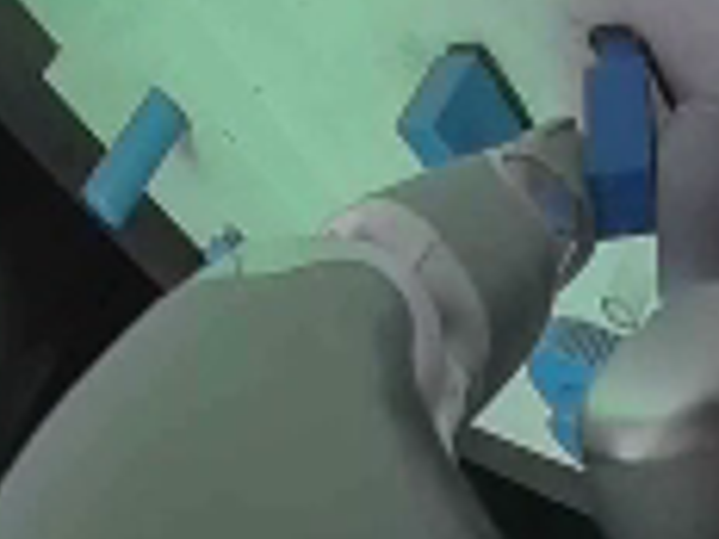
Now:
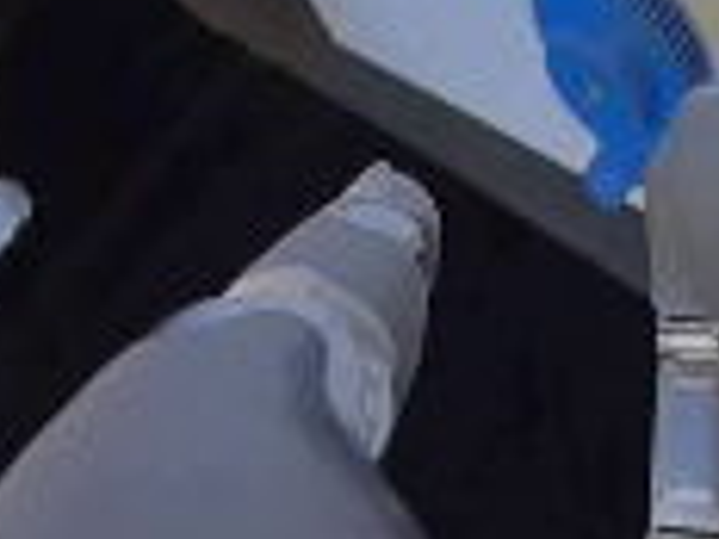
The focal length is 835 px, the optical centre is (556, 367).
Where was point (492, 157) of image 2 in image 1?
[525, 474]
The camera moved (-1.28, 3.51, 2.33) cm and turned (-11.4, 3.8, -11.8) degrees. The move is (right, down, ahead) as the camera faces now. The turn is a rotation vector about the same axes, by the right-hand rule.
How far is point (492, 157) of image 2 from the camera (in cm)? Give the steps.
Match in image 1: (525, 474)
Lens distortion: too large to triangulate
Depth ~ 40.4 cm
